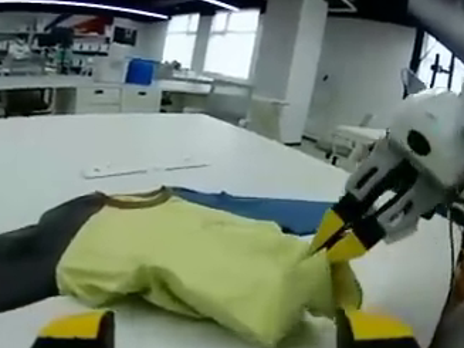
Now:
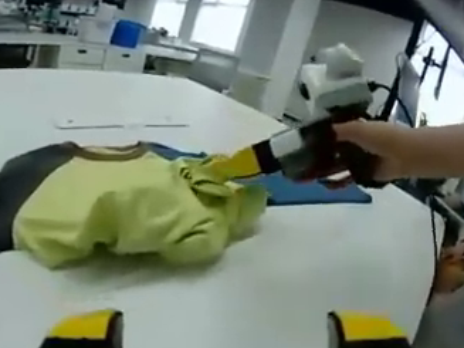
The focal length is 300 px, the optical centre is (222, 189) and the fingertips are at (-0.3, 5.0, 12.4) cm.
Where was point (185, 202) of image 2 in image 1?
[213, 244]
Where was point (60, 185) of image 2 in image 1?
[95, 233]
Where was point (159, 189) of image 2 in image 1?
[187, 232]
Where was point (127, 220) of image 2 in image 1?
[161, 265]
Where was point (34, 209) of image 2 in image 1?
[74, 258]
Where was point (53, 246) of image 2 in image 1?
[96, 292]
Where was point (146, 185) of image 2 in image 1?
[175, 229]
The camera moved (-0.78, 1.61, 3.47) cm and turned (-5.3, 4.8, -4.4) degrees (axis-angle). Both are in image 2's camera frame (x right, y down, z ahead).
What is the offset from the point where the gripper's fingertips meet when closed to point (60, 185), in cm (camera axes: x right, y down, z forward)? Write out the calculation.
Same point in image 1: (95, 233)
Lens distortion: too large to triangulate
Depth ≈ 30.9 cm
Right of the camera ≈ -18.6 cm
Down from the camera ≈ -0.4 cm
From the fingertips = (right, down, depth) - fingertips = (-18.6, -0.4, 30.9) - (-0.3, 5.0, 12.4) = (-18.3, -5.4, 18.5) cm
Is that point where the fingertips would close? no
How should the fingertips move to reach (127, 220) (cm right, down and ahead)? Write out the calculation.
Same point in image 1: (161, 265)
Lens distortion: too large to triangulate
Depth ≈ 23.5 cm
Right of the camera ≈ -7.7 cm
Down from the camera ≈ 2.5 cm
From the fingertips = (right, down, depth) - fingertips = (-7.7, 2.5, 23.5) - (-0.3, 5.0, 12.4) = (-7.4, -2.5, 11.1) cm
Is that point where the fingertips would close? no
